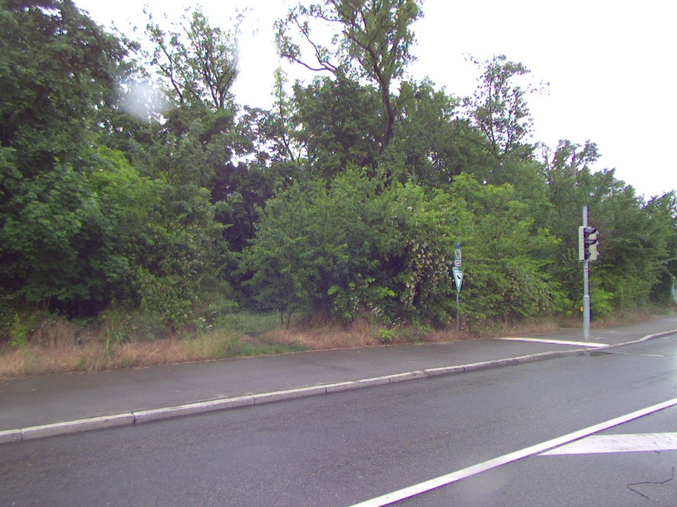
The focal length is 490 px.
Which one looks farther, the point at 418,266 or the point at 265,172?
the point at 265,172

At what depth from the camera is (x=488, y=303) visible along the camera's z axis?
17323 mm

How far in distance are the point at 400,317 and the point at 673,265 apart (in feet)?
98.0

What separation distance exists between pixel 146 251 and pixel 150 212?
1.11 metres

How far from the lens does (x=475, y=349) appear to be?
36.7ft

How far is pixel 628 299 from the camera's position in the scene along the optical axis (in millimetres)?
24333

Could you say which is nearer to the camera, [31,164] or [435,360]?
[435,360]

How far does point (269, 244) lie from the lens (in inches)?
514

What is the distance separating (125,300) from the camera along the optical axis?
11.4 meters

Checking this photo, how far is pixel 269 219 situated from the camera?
13081mm

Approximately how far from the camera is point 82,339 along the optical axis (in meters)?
10.4

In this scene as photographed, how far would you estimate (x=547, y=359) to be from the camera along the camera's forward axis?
10.5 meters

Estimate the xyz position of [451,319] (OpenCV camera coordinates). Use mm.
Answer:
(3487, 1980, 15757)

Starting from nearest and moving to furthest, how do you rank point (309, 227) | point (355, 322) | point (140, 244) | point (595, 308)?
point (140, 244), point (309, 227), point (355, 322), point (595, 308)

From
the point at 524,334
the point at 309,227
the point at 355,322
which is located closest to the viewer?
the point at 309,227

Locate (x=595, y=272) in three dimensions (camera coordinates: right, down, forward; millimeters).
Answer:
(11695, 862, 23880)

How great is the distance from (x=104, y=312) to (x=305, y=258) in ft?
16.8

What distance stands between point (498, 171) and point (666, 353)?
18.5m

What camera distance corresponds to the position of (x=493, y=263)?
56.5ft

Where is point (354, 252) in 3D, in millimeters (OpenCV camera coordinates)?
(413, -9, 13879)

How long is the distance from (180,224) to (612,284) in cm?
2023

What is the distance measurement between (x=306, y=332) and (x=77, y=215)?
20.8 ft

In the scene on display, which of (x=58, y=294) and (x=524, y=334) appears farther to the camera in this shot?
(x=524, y=334)
